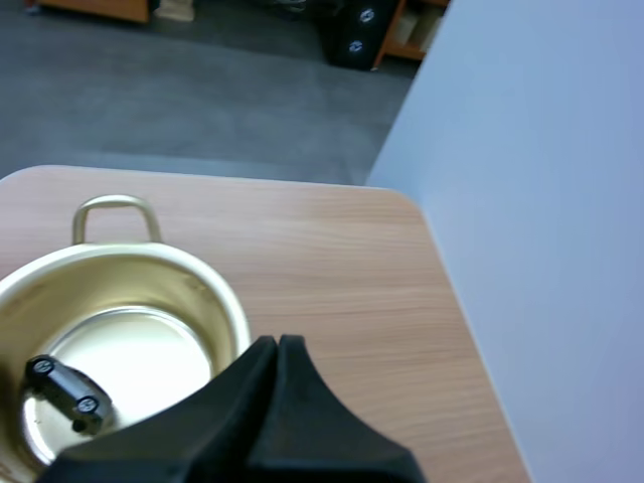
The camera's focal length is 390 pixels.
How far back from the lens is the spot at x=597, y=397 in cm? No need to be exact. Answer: Somewhere near 28 cm.
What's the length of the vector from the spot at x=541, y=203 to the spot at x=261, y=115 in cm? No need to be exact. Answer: Around 146 cm.
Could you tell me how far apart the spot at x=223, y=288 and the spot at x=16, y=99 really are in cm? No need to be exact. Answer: Straight line: 150 cm.
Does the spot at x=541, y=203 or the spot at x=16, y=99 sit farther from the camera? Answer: Probably the spot at x=16, y=99.
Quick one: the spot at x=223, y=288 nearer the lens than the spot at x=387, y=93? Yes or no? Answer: Yes
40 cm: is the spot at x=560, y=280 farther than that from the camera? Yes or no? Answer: No
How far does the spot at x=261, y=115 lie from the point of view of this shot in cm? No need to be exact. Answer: Roughly 162 cm from the viewpoint.
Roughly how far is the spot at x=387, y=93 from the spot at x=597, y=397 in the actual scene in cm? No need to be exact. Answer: Straight line: 197 cm.
